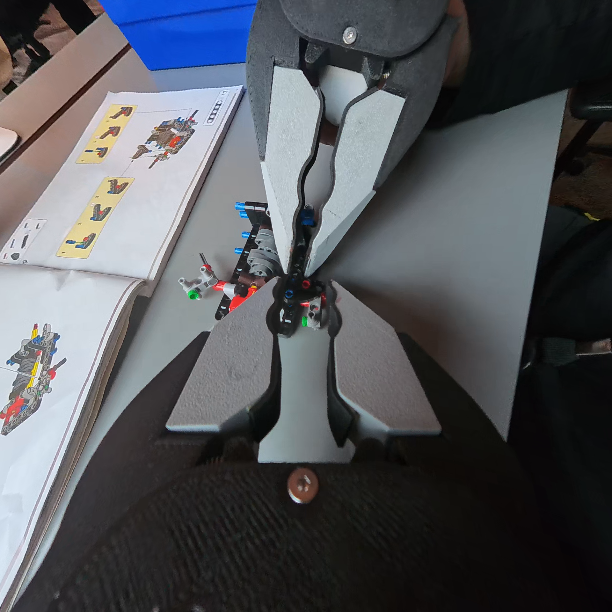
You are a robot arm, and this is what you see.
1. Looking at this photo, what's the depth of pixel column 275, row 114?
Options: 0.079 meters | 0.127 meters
0.127 meters
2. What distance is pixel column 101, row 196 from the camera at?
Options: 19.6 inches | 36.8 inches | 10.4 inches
10.4 inches
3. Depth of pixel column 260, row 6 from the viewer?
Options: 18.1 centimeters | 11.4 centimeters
11.4 centimeters
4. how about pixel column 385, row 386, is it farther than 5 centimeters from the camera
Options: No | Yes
Yes
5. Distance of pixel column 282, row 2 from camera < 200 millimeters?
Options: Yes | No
Yes
